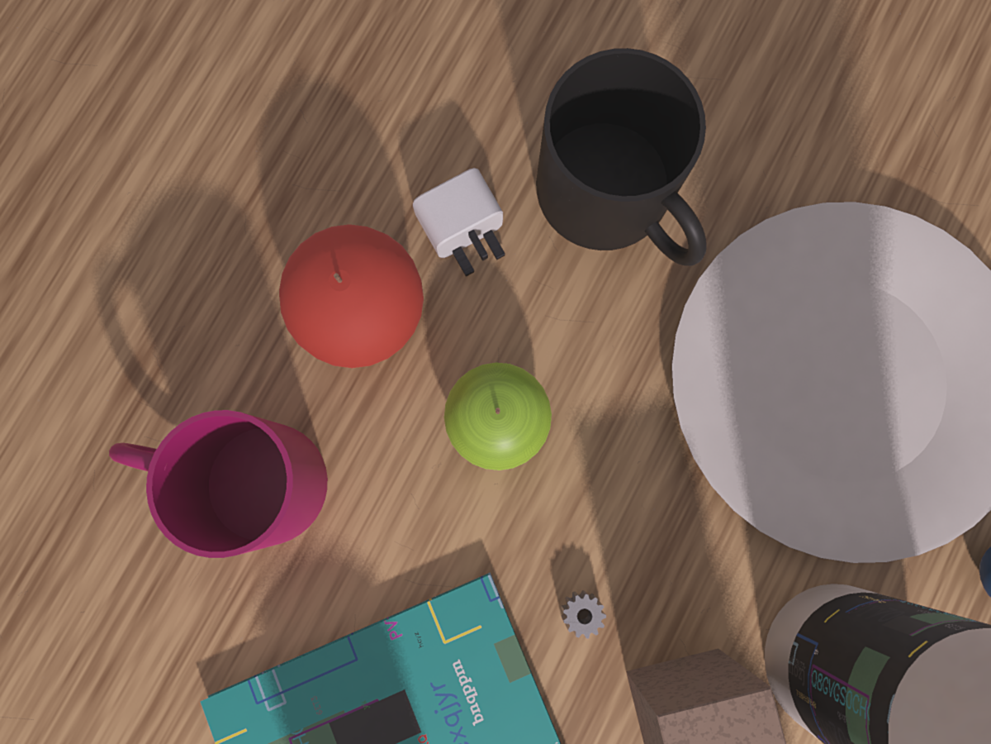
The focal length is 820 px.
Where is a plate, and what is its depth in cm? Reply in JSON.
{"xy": [842, 381], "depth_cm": 50.4}
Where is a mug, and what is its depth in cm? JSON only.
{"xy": [622, 150], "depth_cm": 52.5}
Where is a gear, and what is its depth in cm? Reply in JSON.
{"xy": [590, 620], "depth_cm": 47.4}
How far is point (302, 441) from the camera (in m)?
0.47
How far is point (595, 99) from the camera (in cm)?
49.2
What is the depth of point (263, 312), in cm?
51.5
